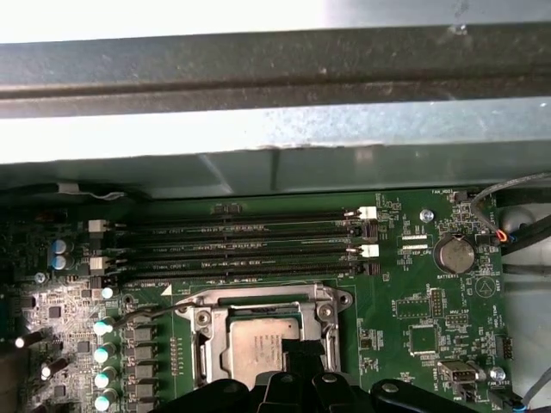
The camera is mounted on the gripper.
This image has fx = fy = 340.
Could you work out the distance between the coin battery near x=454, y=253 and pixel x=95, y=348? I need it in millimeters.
214 mm
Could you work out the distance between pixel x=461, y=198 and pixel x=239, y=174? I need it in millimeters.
142 mm
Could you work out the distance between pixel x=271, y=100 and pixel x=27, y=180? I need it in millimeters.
135 mm
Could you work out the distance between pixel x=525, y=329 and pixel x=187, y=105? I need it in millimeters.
251 mm
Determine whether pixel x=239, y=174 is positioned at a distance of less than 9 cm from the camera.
no
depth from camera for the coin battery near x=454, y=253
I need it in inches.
7.7 in
